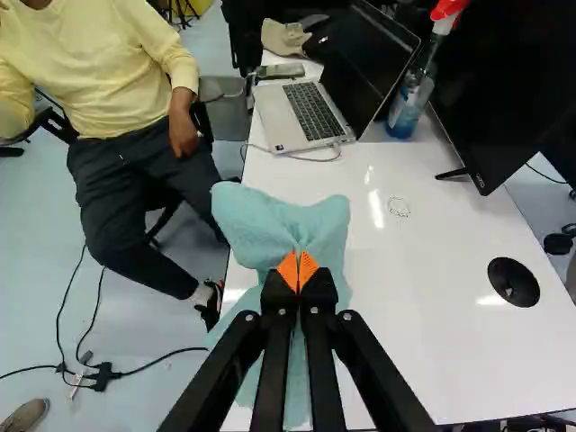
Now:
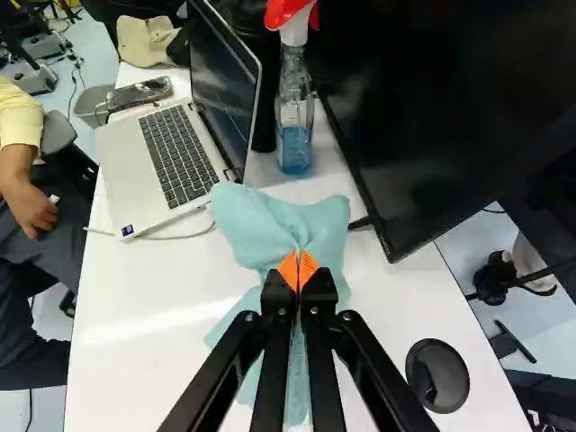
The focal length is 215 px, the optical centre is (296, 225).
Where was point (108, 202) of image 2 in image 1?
[263, 130]
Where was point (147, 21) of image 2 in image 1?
[286, 24]
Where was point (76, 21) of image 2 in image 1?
[186, 27]
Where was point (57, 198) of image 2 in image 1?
[200, 134]
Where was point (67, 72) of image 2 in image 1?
hidden
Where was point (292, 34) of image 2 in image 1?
[443, 28]
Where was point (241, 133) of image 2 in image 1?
[380, 94]
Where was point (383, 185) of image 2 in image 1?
[488, 134]
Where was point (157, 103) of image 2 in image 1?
[294, 79]
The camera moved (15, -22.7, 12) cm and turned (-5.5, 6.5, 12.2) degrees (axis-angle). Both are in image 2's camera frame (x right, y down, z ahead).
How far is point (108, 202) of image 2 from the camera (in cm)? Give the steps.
Same point in image 1: (263, 130)
Lens distortion: small
With the camera's turn undone = (263, 130) rotated by (5.5, -6.5, -12.2) degrees = (212, 114)
Parallax in x = 212 - 108 = 104 px
Pixels from centre = 212 - 296 = -84 px
Depth = (focal length · move right - pixels from centre · move ahead) / parallax = (215 · 15 - (-84) · 12) / 104 = (3225 - (-1008)) / 104 = 4233 / 104 = 40.7 cm
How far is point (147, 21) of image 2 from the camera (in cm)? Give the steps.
Same point in image 1: (286, 24)
Lens distortion: too large to triangulate
Depth ≈ 64.6 cm
